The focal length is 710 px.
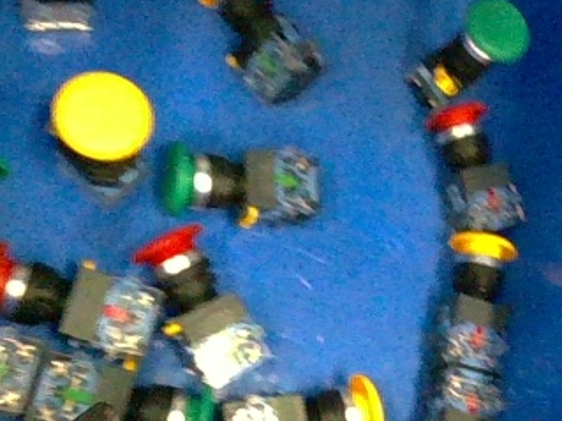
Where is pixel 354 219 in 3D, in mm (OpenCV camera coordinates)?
(40, 5, 376)

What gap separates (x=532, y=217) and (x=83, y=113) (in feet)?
0.777

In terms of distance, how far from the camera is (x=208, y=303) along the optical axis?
307mm

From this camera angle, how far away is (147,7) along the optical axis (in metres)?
0.375

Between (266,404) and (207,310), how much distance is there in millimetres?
48

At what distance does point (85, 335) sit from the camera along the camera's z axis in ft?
0.925

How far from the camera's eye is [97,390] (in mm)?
274

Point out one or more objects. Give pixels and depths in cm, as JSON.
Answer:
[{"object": "loose red button", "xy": [170, 251], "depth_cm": 31.2}]

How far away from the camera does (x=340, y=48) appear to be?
0.414m

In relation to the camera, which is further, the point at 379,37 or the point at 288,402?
the point at 379,37

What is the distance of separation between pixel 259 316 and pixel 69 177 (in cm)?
10.7

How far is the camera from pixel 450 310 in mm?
360

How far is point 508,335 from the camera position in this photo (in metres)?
0.357

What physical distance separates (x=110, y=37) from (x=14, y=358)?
16.7 centimetres

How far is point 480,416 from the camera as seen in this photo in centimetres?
33.0

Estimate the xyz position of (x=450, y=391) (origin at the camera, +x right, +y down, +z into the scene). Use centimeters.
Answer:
(8.3, 8.9, 33.4)
